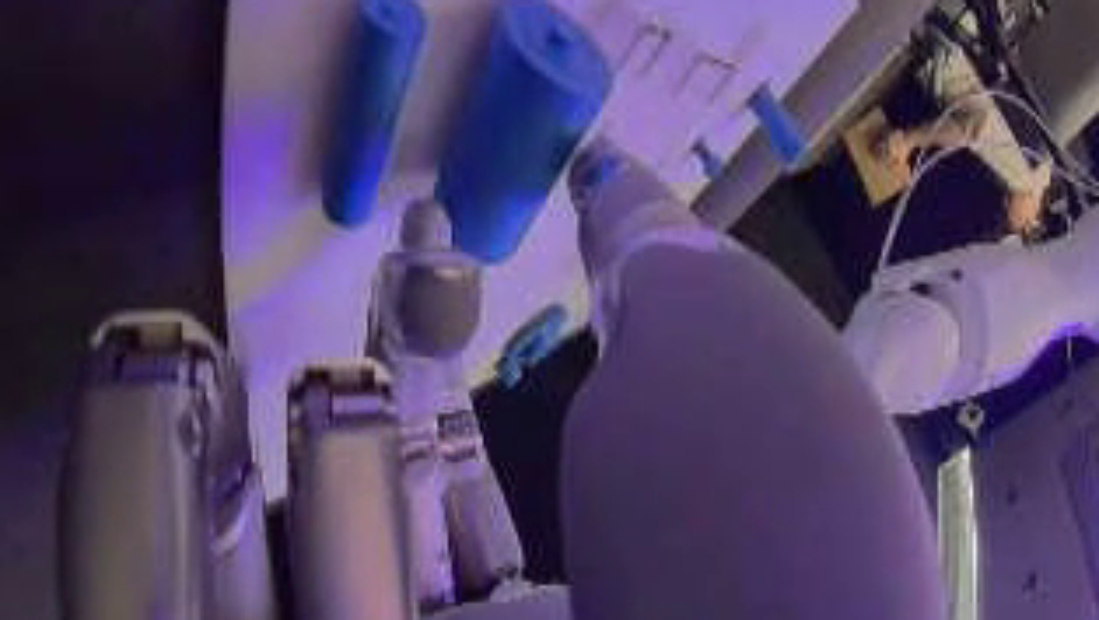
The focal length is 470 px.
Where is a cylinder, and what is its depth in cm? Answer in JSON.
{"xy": [544, 78], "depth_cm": 10.2}
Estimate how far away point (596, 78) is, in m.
0.110
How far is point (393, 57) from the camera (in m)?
0.085
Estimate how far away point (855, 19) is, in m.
0.305
